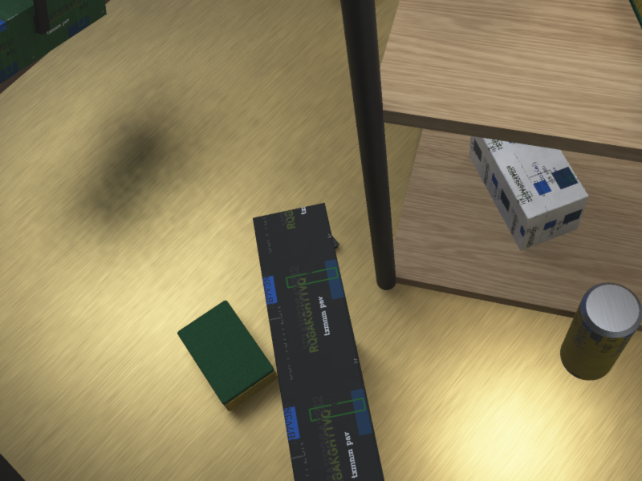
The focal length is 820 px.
Q1. Checking: how far is the sponge at column 227, row 355 from my camera right now? No need to be exact. Reply in plain English.
A1. About 85 cm.

Q2. what's the gap in depth from the can at column 600, row 330 to the box at column 530, row 188
No need to be exact. Reply in plain English.
A2. About 12 cm further away.

Q3. How far away from the viewer does the spot at pixel column 330, row 235 sit? No need to be exact. Reply in plain English.
A3. The depth is 60 cm.

